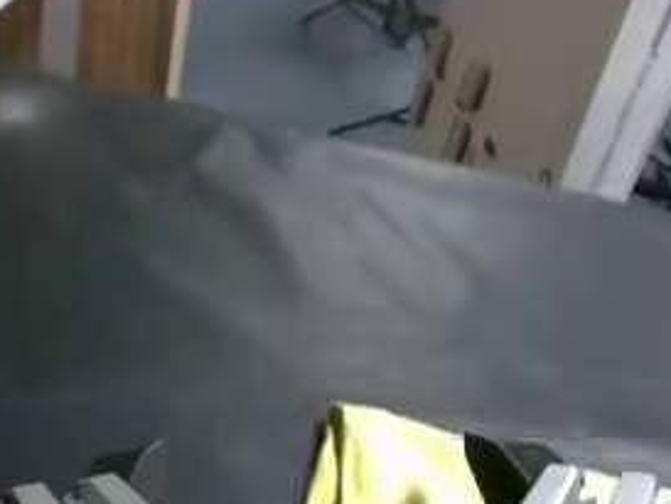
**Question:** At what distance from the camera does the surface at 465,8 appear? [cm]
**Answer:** 153.3 centimetres.

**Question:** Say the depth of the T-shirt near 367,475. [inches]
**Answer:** 9.1 inches.

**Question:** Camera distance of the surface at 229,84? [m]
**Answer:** 2.489 metres.

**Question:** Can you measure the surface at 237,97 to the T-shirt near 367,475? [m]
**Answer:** 2.286 metres.

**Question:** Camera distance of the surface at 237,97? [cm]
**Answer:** 243.4 centimetres.

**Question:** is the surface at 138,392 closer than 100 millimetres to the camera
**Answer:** Nope.

